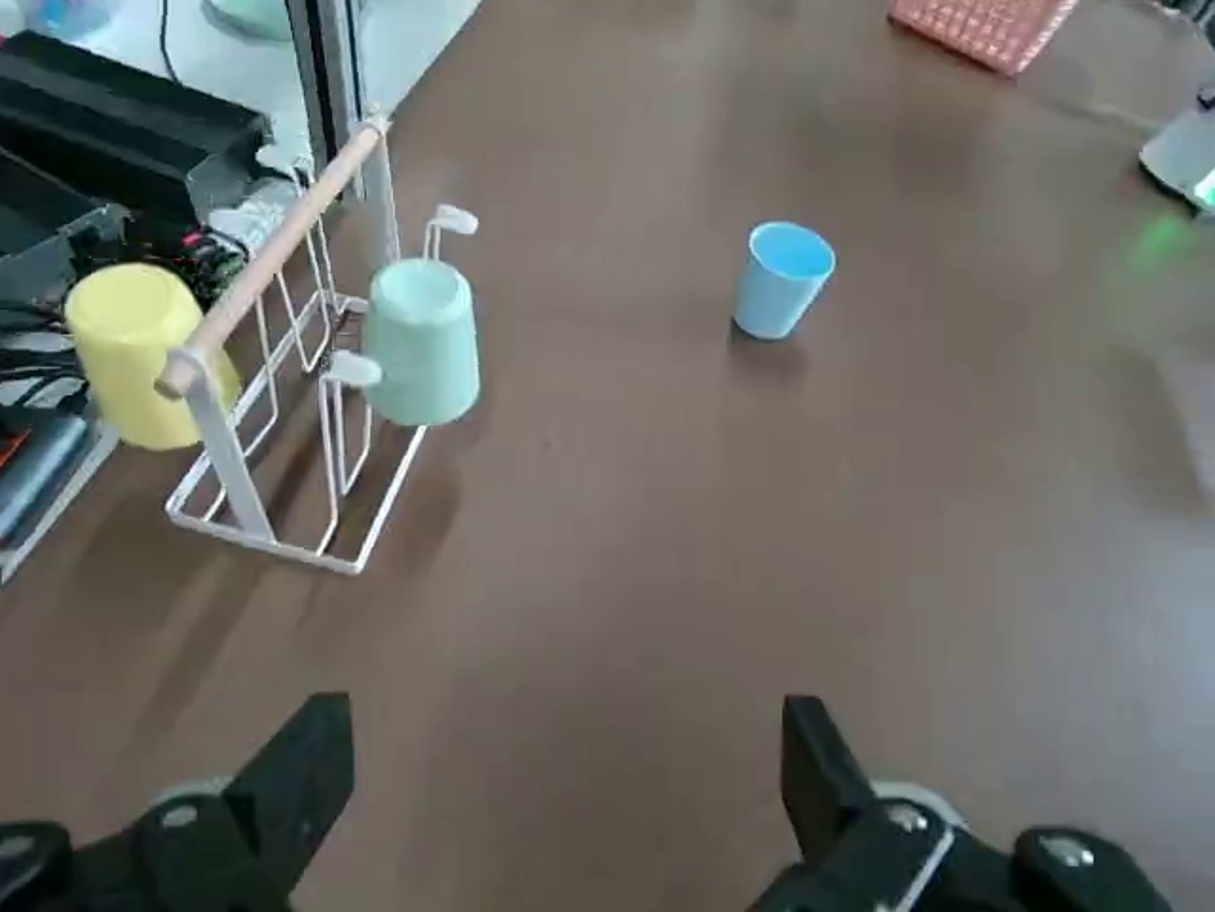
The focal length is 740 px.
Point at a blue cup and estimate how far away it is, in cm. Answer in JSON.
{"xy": [790, 265], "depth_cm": 67.3}
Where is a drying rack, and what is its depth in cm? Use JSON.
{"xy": [186, 379], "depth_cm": 33.7}
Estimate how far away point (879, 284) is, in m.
0.762
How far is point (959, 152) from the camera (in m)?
0.950
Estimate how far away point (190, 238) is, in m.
0.600
